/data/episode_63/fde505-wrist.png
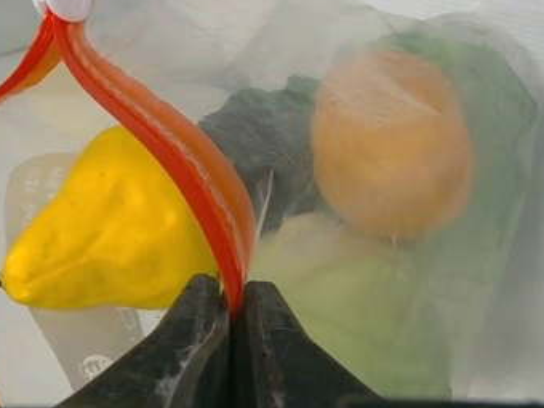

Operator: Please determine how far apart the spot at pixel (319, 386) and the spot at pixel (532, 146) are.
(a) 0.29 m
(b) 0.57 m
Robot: (a)
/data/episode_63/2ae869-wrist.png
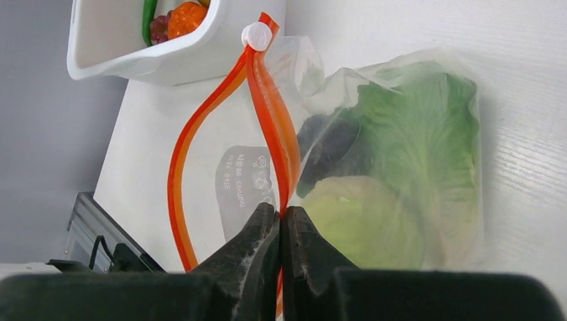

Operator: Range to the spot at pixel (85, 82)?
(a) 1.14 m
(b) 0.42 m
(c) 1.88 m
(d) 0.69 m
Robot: (d)
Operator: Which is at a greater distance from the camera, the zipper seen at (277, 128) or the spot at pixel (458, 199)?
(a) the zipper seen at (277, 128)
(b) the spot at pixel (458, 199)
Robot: (b)
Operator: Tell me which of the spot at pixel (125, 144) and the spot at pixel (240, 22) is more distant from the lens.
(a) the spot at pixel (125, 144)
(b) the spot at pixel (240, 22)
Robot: (a)
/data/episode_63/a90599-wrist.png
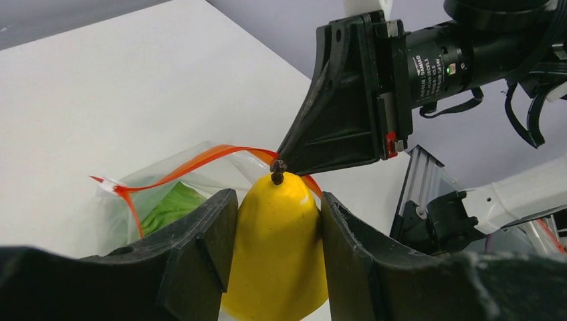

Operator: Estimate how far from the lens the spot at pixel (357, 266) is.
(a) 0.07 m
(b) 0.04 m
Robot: (a)
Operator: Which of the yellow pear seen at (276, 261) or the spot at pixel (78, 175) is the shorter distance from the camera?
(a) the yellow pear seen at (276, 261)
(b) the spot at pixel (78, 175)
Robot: (a)
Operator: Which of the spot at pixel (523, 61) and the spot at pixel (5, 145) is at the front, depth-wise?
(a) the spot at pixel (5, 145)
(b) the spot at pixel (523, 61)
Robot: (b)
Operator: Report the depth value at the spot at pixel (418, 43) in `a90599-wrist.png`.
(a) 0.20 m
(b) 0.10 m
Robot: (a)
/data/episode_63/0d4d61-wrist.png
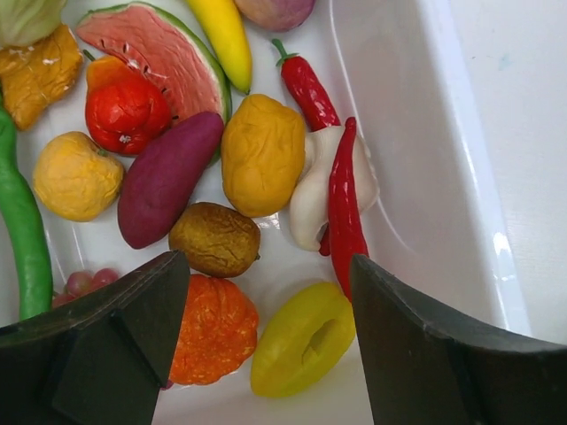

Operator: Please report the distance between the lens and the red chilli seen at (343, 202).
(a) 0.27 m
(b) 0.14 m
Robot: (a)
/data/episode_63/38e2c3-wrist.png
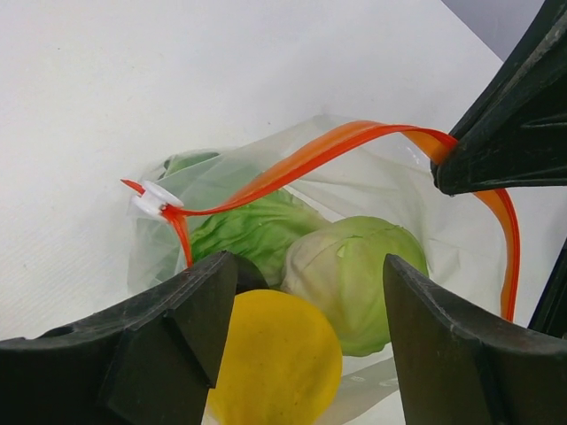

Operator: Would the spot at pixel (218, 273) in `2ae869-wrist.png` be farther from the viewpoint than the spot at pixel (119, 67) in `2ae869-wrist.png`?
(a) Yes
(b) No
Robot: (b)
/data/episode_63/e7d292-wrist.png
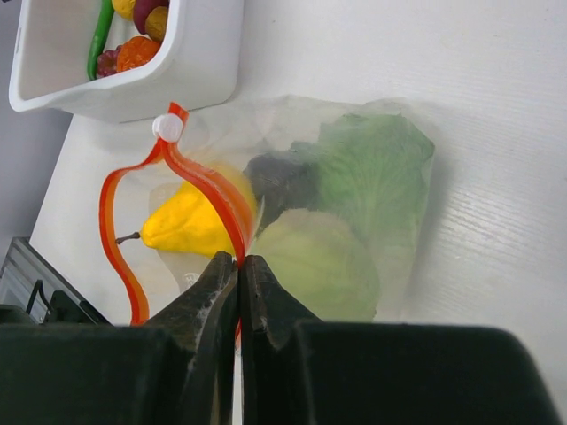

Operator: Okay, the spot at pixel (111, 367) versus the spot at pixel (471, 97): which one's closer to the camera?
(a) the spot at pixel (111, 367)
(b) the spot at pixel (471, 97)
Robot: (a)
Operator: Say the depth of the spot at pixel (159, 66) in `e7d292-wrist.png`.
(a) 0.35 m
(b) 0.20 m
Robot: (a)
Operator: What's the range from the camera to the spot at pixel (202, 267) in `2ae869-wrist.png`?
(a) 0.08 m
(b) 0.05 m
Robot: (a)
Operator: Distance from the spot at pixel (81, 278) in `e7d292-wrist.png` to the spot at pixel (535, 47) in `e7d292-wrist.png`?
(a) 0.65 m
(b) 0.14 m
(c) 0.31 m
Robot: (a)
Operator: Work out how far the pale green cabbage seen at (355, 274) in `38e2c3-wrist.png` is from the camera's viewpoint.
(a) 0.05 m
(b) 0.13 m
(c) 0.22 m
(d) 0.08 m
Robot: (c)
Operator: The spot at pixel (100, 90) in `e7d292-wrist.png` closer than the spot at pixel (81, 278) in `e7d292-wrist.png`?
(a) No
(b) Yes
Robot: (b)
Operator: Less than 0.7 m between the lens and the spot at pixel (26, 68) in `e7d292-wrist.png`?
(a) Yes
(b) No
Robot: (a)
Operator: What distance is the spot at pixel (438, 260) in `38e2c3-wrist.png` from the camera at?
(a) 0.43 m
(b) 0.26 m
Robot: (a)
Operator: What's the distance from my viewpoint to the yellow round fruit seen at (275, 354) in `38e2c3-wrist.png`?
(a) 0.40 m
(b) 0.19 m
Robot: (b)
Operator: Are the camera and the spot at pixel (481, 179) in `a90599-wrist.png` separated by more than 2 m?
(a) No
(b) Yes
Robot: (a)
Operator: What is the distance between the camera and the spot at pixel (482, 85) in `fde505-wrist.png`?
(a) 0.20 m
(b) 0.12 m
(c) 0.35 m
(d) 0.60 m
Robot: (c)
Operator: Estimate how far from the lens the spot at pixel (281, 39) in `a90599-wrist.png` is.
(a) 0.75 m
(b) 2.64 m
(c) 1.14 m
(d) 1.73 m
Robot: (a)
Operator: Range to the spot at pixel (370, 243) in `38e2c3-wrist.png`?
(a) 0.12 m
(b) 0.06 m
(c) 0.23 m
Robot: (c)
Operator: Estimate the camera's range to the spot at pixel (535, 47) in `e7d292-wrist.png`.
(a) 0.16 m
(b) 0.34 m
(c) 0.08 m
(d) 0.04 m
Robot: (b)
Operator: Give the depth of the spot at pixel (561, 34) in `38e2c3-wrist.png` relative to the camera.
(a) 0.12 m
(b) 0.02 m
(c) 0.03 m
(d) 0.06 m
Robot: (a)
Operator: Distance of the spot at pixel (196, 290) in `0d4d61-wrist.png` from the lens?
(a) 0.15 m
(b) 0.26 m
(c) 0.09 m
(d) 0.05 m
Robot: (b)
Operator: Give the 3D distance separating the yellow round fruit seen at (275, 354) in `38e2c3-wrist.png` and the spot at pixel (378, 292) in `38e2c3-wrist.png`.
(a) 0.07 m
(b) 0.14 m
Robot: (a)
